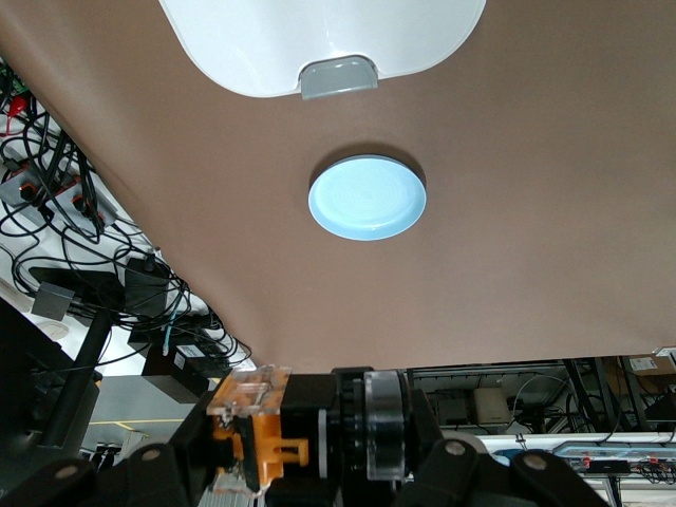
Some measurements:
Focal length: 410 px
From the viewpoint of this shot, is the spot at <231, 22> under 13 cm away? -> no
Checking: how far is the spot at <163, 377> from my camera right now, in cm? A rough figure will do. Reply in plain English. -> The distance from the camera to the spot at <163, 377> is 106 cm.
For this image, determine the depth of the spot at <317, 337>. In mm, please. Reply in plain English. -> From where the picture was taken, the spot at <317, 337> is about 1102 mm away.
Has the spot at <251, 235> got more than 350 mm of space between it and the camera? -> yes
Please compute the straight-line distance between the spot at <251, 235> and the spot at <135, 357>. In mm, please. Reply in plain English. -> The distance of the spot at <251, 235> from the spot at <135, 357> is about 660 mm.
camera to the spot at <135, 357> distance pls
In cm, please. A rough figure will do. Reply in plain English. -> In this image, the depth of the spot at <135, 357> is roughly 115 cm.
